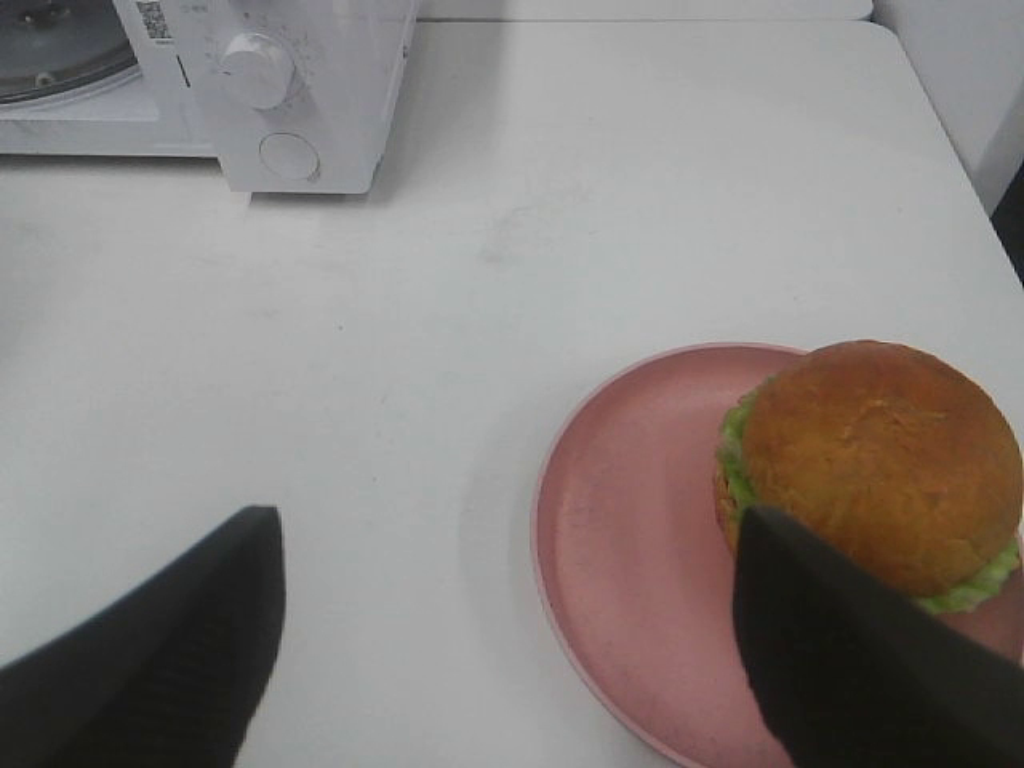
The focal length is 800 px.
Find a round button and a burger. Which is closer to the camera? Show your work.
Round button: at (290, 156), depth ~ 49.7 cm
Burger: at (872, 440), depth ~ 29.9 cm
Depths: 29.9 < 49.7
Closer to the camera: burger
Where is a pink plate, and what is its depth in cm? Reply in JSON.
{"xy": [631, 556], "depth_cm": 36.1}
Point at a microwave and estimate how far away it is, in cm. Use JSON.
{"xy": [279, 88], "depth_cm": 44.3}
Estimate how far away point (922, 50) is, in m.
0.614
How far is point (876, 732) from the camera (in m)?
0.083
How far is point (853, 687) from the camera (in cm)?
8.8
